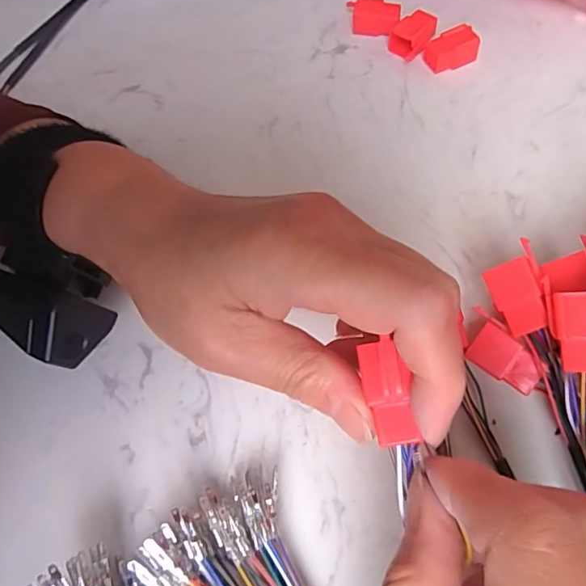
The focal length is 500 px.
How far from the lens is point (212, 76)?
33.0 cm

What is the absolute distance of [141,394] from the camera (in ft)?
0.793

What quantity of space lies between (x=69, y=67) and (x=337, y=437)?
305mm

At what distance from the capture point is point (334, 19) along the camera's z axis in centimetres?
33.8

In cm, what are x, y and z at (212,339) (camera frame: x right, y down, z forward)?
(-2.5, 1.4, 15.9)

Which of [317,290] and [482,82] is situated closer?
[317,290]

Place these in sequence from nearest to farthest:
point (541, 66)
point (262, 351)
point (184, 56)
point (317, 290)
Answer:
1. point (317, 290)
2. point (262, 351)
3. point (541, 66)
4. point (184, 56)

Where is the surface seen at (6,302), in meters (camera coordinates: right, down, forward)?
(-0.123, 0.003, 0.223)

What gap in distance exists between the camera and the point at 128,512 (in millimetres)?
220

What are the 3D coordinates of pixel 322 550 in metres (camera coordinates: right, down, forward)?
(0.012, 0.100, 0.204)

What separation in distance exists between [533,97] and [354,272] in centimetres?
23.5

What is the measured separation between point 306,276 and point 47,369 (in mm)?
171

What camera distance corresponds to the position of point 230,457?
0.733 ft

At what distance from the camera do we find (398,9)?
319mm

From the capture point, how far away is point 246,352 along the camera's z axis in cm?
15.9

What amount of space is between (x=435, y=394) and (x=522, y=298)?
0.295 ft

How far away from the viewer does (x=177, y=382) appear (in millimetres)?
242

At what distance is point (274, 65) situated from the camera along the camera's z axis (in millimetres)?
325

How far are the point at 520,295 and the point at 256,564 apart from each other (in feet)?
0.482

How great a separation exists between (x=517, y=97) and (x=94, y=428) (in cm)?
29.5

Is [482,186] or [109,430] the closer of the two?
[109,430]

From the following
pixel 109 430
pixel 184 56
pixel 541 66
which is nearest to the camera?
pixel 109 430

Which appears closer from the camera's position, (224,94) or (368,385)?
(368,385)
